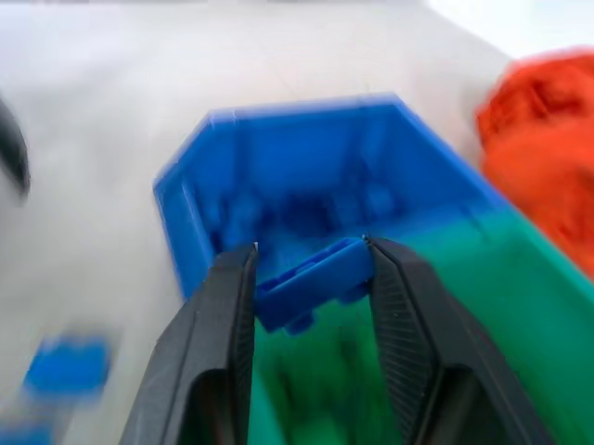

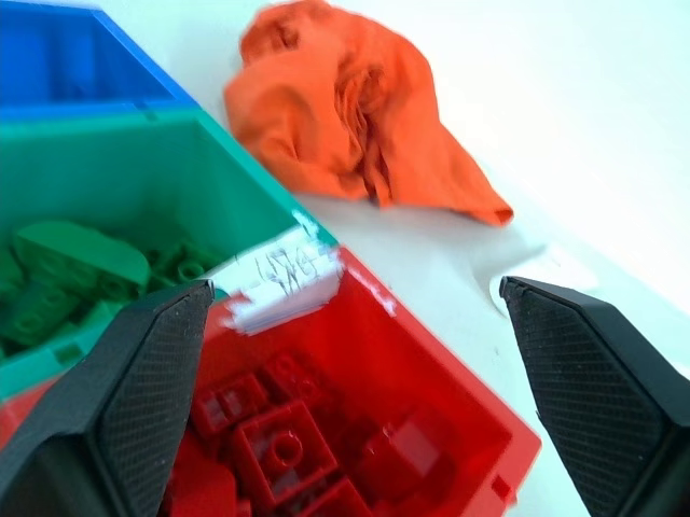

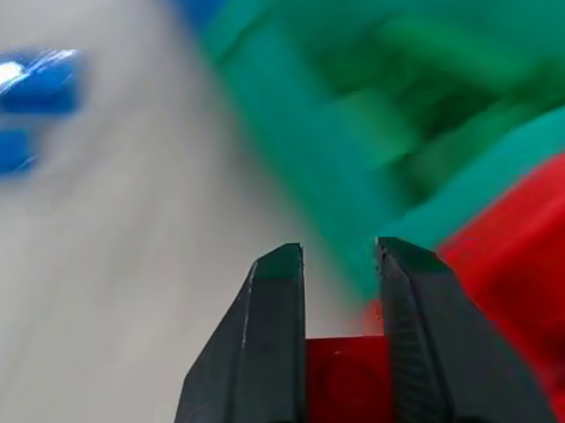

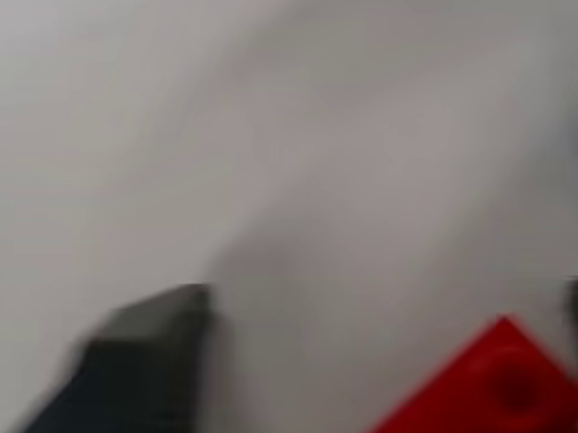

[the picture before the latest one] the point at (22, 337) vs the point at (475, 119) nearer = point at (22, 337)
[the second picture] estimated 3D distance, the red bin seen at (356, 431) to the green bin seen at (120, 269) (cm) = 13
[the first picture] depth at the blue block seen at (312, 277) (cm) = 9
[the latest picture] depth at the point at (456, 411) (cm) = 9
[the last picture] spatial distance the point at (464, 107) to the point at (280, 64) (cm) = 3
